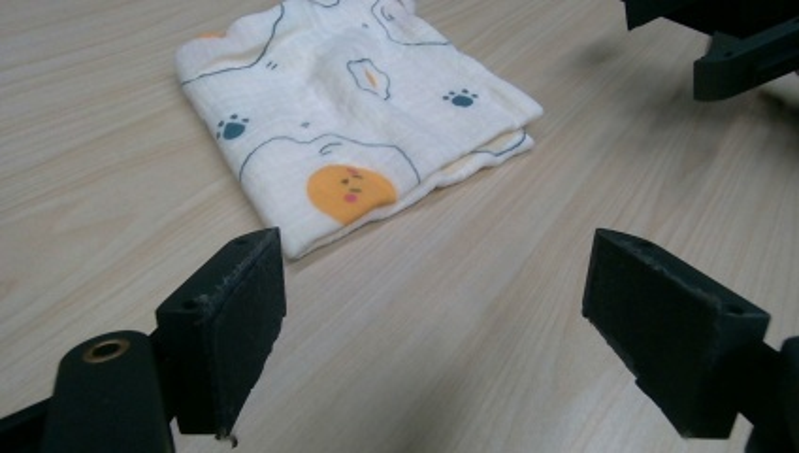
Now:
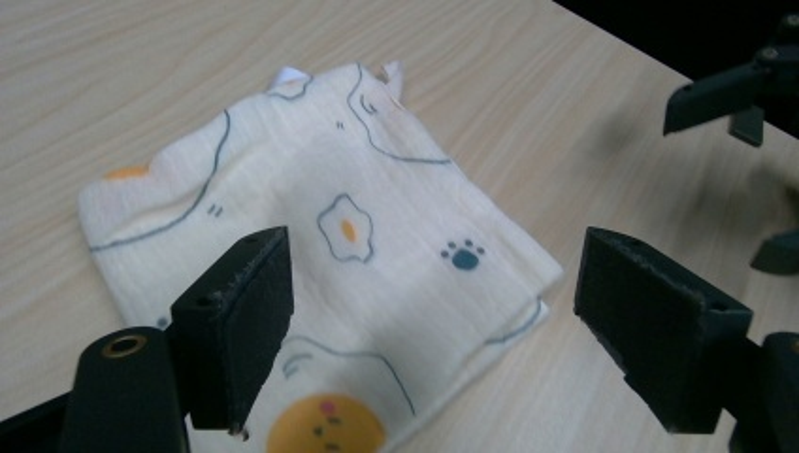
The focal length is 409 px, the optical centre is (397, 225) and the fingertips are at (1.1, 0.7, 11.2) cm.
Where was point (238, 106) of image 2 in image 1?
[290, 3]
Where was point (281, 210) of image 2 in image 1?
[320, 64]
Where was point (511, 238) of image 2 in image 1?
[499, 88]
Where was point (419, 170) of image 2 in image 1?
[426, 50]
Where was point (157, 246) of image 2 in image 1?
[230, 76]
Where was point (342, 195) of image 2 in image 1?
[366, 59]
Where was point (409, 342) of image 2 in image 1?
[418, 141]
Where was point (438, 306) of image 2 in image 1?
[440, 126]
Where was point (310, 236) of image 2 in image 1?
[341, 74]
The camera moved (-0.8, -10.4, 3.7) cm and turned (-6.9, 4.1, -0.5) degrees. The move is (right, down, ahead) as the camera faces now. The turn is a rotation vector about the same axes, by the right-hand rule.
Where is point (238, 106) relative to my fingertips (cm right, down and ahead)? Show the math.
In image 1: (290, 3)
Lens distortion: small
Without the rotation = (290, 3) rotated by (6.9, -4.1, 0.5) degrees = (250, -73)
Disparity in y = -73 - 106 = -179 px
Pixels from centre = -73 - 225 = -298 px
Depth = (focal length * move down - pixels from centre * move ahead) / disparity = (409 * (-10.4) - (-298) * 3.7) / (-179) = (-4253.6 - (-1102.6)) / (-179) = -3151 / (-179) = 17.6 cm
Right of the camera = (x - centre x) * depth / focal length = (238 - 397) * 17.6 / 409 = -6.8 cm
Down from the camera = (y - centre y) * depth / focal length = (106 - 225) * 17.6 / 409 = -5.1 cm
From the fingertips = (right, down, depth) - fingertips = (-6.8, -5.1, 17.6) - (1.1, 0.7, 11.2) = (-7.9, -5.8, 6.4) cm
Is that point where the fingertips would close? no
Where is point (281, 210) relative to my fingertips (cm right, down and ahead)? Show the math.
In image 1: (320, 64)
Lens distortion: small
Without the rotation = (320, 64) rotated by (6.9, -4.1, 0.5) degrees = (285, 0)
Disparity in y = 0 - 210 = -210 px
Pixels from centre = 0 - 225 = -225 px
Depth = (focal length * move down - pixels from centre * move ahead) / disparity = (409 * (-10.4) - (-225) * 3.7) / (-210) = (-4253.6 - (-832.5)) / (-210) = -3421.1 / (-210) = 16.3 cm
Right of the camera = (x - centre x) * depth / focal length = (281 - 397) * 16.3 / 409 = -4.6 cm
Down from the camera = (y - centre y) * depth / focal length = (210 - 225) * 16.3 / 409 = -0.6 cm
From the fingertips = (right, down, depth) - fingertips = (-4.6, -0.6, 16.3) - (1.1, 0.7, 11.2) = (-5.7, -1.3, 5.1) cm
Is that point where the fingertips would close? no
